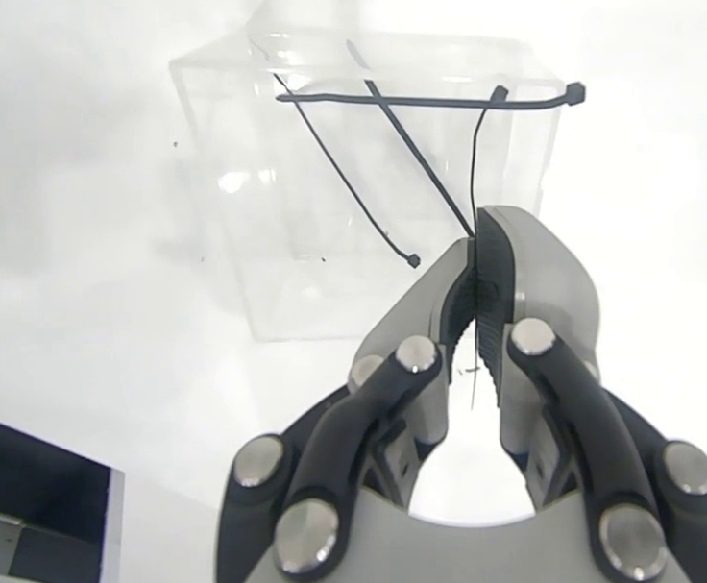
> How far back from the lens is the point at 422,174?
a) 25 centimeters
b) 16 centimeters
c) 10 centimeters
d) 40 centimeters
b) 16 centimeters
> How far back from the lens is the point at 596,44?
a) 12 centimeters
b) 7 centimeters
a) 12 centimeters
> How far back from the lens is the point at 653,251?
a) 7 centimeters
b) 17 centimeters
c) 11 centimeters
b) 17 centimeters
> How far back from the lens is the point at 201,350?
a) 15 centimeters
b) 10 centimeters
c) 24 centimeters
d) 37 centimeters
c) 24 centimeters
> How far back from the lens is the point at 308,148?
a) 26 centimeters
b) 16 centimeters
c) 10 centimeters
b) 16 centimeters
